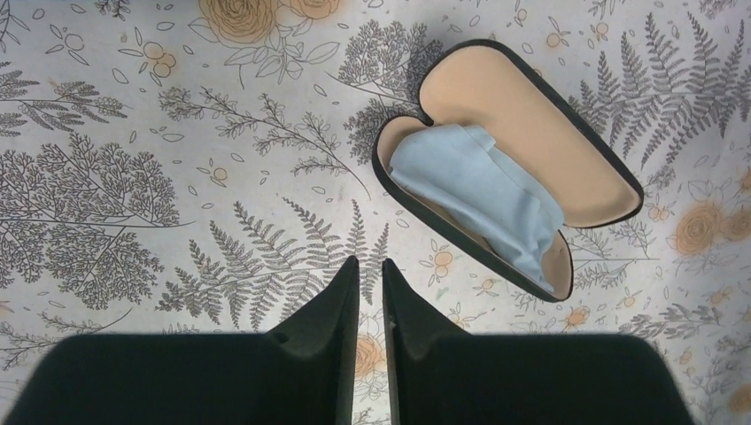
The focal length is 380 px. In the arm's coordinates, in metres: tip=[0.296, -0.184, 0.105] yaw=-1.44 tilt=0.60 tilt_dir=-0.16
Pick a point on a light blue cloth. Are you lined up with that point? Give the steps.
Light blue cloth: pixel (452, 167)
Going straight down, the gripper lands at: (343, 200)
Offset right in the image ~ 0.062 m
Offset up in the image ~ 0.023 m
Image right, in the arm's axes = (cos(yaw), sin(yaw)) = (cos(-1.44), sin(-1.44)) = (0.130, -0.991)
Image up, in the arm's axes = (-sin(yaw), cos(yaw)) = (0.991, 0.130)
Move = offset right * image right + offset up * image up = 0.062 * (0.130, -0.991) + 0.023 * (0.991, 0.130) = (0.031, -0.058) m
Target = tip + move = (0.296, -0.184) + (0.031, -0.058) = (0.327, -0.242) m
Distance to move = sqrt(0.031**2 + (-0.058)**2) = 0.066 m
Lined up (within 0.02 m)? 0.066 >= 0.02, so no
